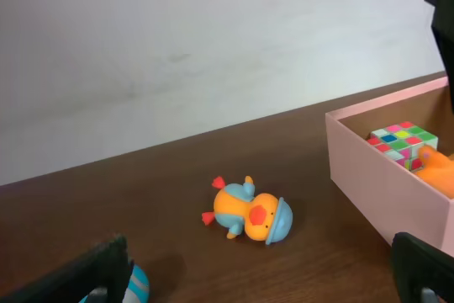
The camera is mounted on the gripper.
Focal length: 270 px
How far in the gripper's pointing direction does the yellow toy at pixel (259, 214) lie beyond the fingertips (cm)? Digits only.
16.2
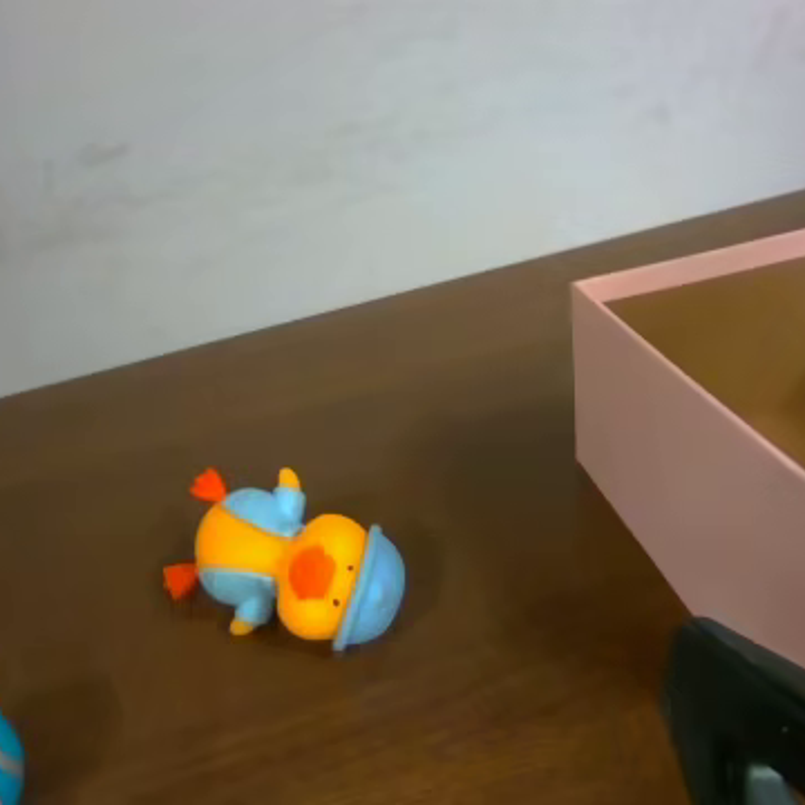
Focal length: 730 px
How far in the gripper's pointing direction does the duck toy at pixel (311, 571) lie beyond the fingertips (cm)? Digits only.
16.2
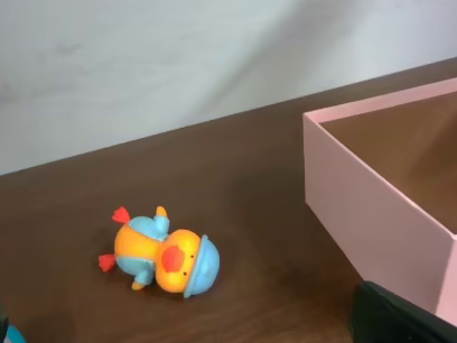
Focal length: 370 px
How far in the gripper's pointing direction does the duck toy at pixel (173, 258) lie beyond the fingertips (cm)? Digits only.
16.1
